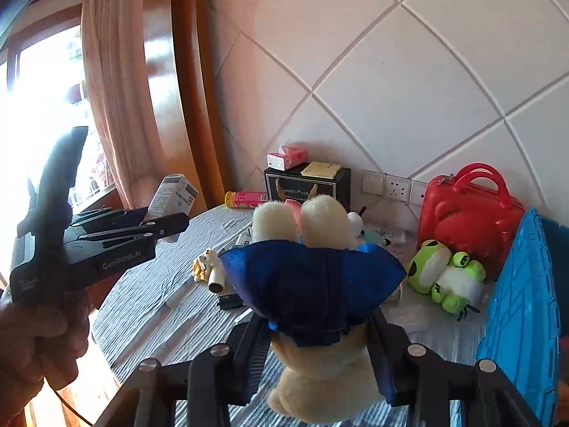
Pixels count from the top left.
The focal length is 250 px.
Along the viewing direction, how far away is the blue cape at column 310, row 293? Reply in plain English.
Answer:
The blue cape at column 310, row 293 appears at a camera distance of 8.7 cm.
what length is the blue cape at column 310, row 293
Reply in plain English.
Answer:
Along its longest axis, the blue cape at column 310, row 293 measures 6.0 cm.
